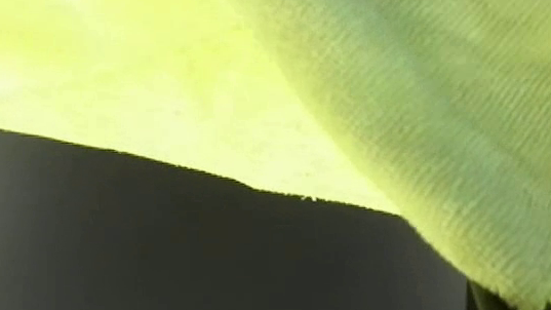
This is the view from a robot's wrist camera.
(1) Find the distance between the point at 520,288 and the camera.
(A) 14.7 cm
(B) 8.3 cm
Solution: (A) 14.7 cm
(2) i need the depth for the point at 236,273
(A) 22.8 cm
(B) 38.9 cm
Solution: (B) 38.9 cm
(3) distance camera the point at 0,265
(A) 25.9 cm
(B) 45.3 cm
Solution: (B) 45.3 cm
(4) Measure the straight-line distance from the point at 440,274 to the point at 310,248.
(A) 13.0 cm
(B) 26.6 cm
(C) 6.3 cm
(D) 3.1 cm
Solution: (C) 6.3 cm
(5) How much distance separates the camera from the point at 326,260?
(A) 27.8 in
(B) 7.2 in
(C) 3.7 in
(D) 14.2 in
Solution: (D) 14.2 in
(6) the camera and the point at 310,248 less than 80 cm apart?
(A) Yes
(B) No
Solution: (A) Yes
